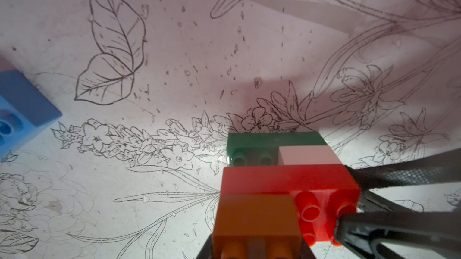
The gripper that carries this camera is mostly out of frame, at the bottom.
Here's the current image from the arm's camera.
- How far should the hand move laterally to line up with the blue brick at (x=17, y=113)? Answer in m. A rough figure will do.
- left by 0.13 metres
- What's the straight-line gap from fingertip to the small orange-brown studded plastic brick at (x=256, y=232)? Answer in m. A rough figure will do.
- ~0.03 metres
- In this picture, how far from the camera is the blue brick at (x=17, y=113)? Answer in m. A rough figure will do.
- ~0.11 metres
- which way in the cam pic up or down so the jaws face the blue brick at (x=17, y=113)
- up
